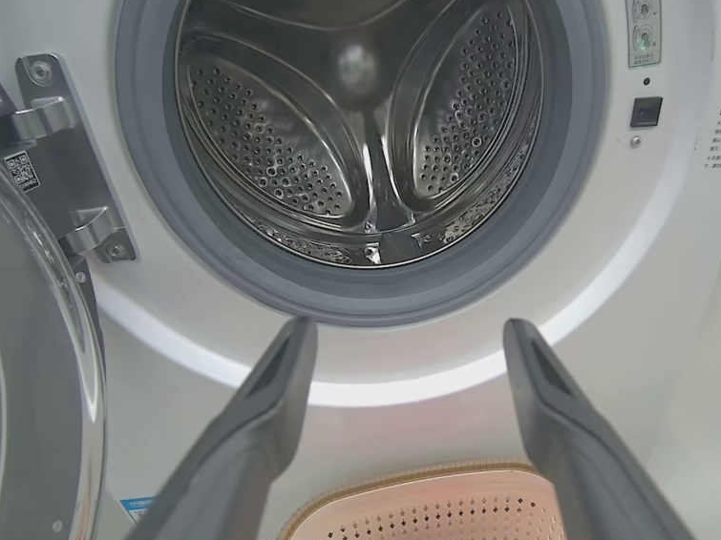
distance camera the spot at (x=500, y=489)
Approx. 44.0 cm.
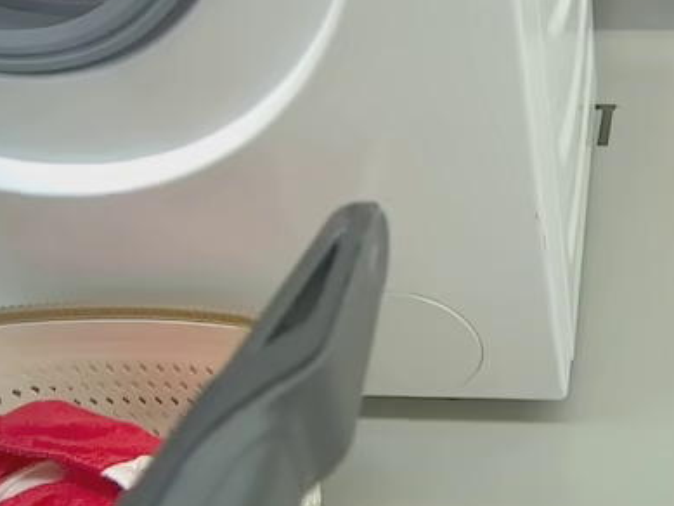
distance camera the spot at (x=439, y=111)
Approx. 43.2 cm.
